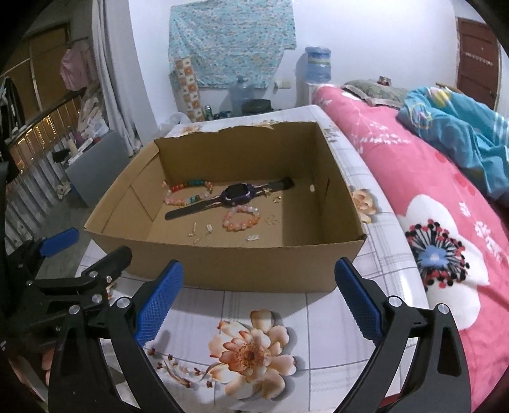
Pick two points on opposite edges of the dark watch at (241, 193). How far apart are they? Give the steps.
Physical size ~ 19.1 cm
Edge pixels: (187, 205), (293, 182)
Size in the image = sqrt((293 - 187)**2 + (205 - 182)**2) = 108 px
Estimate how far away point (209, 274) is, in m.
0.183
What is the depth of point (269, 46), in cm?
142.8
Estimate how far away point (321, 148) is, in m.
0.251
